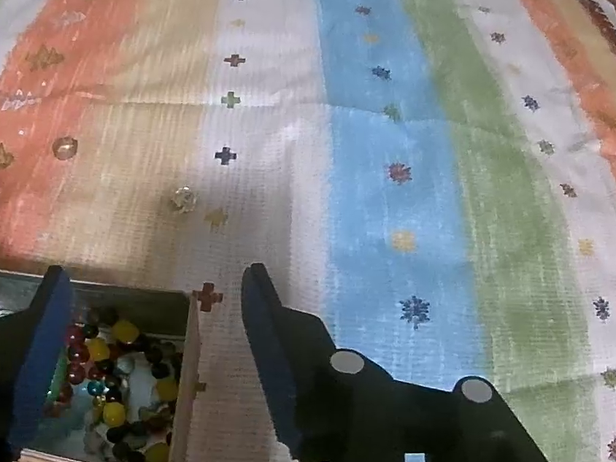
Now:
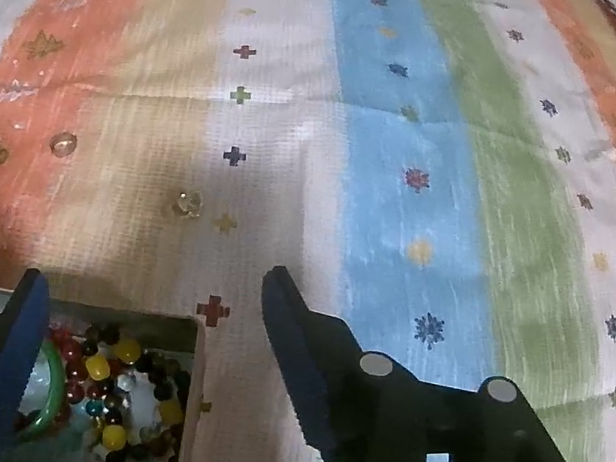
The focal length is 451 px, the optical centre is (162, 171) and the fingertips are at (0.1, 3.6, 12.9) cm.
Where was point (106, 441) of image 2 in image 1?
[106, 419]
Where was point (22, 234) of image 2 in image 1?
[26, 231]
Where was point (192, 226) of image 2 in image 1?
[186, 220]
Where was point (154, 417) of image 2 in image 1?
[152, 397]
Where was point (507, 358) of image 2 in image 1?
[493, 339]
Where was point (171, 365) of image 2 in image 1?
[167, 348]
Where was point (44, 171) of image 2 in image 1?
[47, 174]
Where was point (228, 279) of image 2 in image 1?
[220, 268]
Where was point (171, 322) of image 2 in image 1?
[168, 304]
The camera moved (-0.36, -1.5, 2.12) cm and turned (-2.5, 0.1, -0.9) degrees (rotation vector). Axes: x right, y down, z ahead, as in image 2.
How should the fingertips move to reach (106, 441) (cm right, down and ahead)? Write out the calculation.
Same point in image 1: (106, 419)
Lens distortion: too large to triangulate
Depth ≈ 19.8 cm
Right of the camera ≈ -2.9 cm
Down from the camera ≈ 13.8 cm
Offset = (right, down, depth) - fingertips = (-2.9, 13.8, 19.8) - (0.1, 3.6, 12.9) = (-3.0, 10.2, 6.9) cm
Between the fingers? no
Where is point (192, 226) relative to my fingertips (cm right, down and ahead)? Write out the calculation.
Same point in image 1: (186, 220)
Lens distortion: small
Without the rotation = (186, 220) rotated by (2.5, -0.1, 0.9) degrees = (185, 201)
Shift in y = 201 - 226 = -25 px
Pixels from centre = 201 - 171 = 30 px
Depth = (focal length · move down - pixels from centre · move ahead) / shift = (451 · (-1.5) - 30 · 2.12) / (-25) = (-676.5 - 63.6) / (-25) = -740.1 / (-25) = 29.6 cm
Right of the camera = (x - centre x) · depth / focal length = (192 - 162) · 29.6 / 451 = 2.0 cm
Down from the camera = (y - centre y) · depth / focal length = (226 - 171) · 29.6 / 451 = 3.6 cm
Offset = (right, down, depth) - fingertips = (2.0, 3.6, 29.6) - (0.1, 3.6, 12.9) = (1.9, 0.0, 16.7) cm
Between the fingers? no
